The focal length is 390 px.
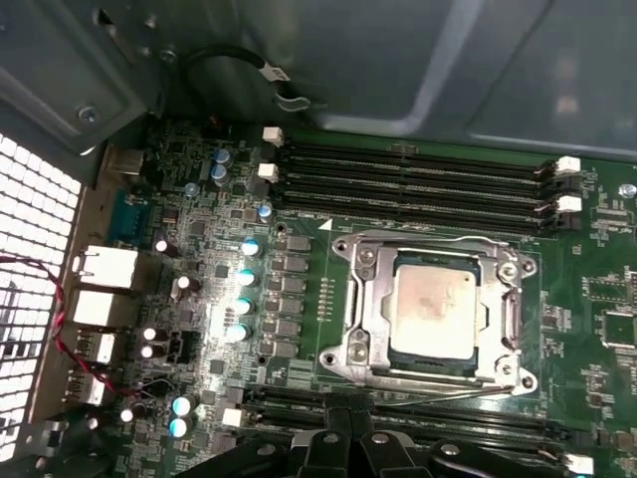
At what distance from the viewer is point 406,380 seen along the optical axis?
18.6 cm

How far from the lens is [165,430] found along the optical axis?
18.3 centimetres

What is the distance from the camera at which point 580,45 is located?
0.139 metres

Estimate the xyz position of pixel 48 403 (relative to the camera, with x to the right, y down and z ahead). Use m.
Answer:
(-0.113, 0.066, 0.162)

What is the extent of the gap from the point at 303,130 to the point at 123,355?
146 millimetres

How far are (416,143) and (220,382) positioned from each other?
15.8 cm

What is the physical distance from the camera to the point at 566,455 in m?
0.164

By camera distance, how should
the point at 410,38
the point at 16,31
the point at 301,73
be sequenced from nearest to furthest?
the point at 16,31
the point at 410,38
the point at 301,73

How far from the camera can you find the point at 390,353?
7.25 inches

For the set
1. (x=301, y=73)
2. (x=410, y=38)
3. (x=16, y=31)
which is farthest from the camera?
(x=301, y=73)

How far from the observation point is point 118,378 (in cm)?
18.6

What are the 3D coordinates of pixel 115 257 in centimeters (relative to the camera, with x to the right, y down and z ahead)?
(-8.9, 0.6, 17.2)

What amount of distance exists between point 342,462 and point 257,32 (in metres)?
0.152

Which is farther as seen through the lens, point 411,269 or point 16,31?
point 411,269

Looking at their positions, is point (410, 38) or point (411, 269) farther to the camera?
point (411, 269)

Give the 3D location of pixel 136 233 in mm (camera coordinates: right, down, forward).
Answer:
(-92, -6, 199)

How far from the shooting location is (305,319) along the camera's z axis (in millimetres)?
194

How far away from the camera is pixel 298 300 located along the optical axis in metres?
0.189

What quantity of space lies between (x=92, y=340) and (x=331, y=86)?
0.528ft

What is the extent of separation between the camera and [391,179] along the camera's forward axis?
0.673 feet

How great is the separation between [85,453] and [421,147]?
22.1 cm

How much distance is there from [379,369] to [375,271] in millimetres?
47

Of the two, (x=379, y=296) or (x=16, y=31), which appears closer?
(x=16, y=31)
